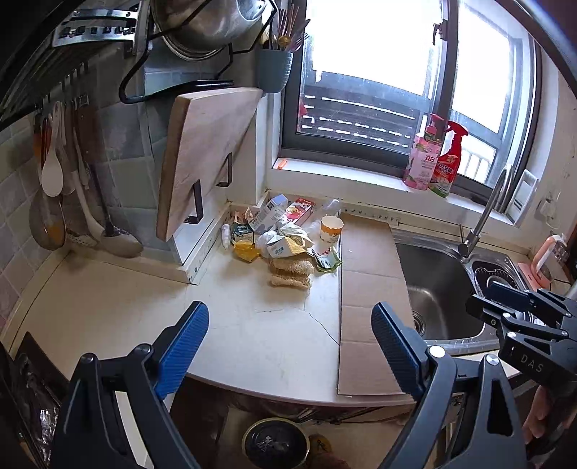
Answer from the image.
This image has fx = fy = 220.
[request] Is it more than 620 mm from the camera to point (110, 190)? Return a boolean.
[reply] False
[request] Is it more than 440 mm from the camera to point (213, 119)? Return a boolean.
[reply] False
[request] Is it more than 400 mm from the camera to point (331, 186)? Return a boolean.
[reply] True
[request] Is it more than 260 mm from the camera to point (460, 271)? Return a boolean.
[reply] True
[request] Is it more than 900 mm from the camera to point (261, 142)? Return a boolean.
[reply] False
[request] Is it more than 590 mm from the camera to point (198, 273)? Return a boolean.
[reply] False
